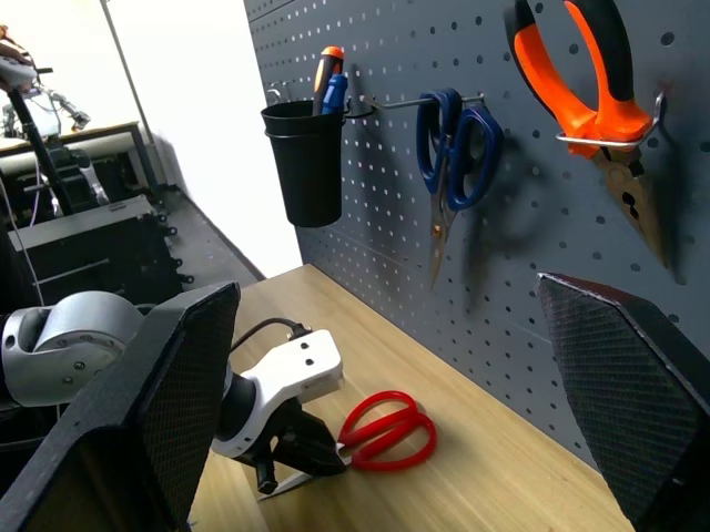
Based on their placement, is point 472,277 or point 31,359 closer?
point 31,359

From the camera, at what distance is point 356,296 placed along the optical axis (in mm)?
672

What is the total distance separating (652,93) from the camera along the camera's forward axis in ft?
0.693

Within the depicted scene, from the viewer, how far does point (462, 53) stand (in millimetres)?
310

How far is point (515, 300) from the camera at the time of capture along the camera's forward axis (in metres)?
0.352

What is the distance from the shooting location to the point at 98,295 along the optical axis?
11.67 inches

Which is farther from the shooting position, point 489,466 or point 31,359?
point 489,466

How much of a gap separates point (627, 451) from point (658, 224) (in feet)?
0.651

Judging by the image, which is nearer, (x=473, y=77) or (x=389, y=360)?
(x=473, y=77)

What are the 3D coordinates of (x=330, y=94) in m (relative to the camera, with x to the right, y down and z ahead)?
(-0.019, -0.165, 0.419)

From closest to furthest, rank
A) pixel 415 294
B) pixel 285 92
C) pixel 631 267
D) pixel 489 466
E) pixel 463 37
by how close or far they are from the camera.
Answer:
pixel 631 267 < pixel 463 37 < pixel 489 466 < pixel 415 294 < pixel 285 92

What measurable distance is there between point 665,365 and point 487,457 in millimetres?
355

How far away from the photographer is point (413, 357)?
517mm

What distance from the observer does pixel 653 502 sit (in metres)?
0.067

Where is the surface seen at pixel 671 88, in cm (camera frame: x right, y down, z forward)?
(15.1, -8.4, 20.3)

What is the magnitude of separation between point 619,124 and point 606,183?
6.0cm

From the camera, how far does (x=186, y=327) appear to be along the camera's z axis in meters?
0.074

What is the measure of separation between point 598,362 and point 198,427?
73mm

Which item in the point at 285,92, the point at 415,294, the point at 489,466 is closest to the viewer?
the point at 489,466

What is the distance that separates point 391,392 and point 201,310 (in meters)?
0.407

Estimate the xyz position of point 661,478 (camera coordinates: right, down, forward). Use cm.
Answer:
(4.6, 3.2, 6.4)

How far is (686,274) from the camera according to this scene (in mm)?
228
